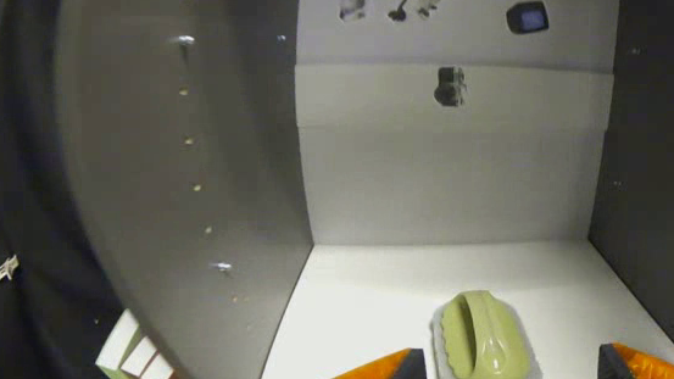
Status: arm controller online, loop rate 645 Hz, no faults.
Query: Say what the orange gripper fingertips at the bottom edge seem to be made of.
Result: Plastic or rubber, it seems
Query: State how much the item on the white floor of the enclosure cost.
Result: Can't tell from the photo
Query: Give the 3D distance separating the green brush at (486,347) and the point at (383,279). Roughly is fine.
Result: About 18 centimeters.
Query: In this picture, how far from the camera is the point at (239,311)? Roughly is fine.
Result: The camera is 30 centimeters from the point at (239,311).
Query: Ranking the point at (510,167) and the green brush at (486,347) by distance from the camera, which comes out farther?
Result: The farther one is the point at (510,167).
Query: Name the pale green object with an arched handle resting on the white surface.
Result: A scrubbing brush
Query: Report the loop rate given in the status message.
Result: 645 Hz
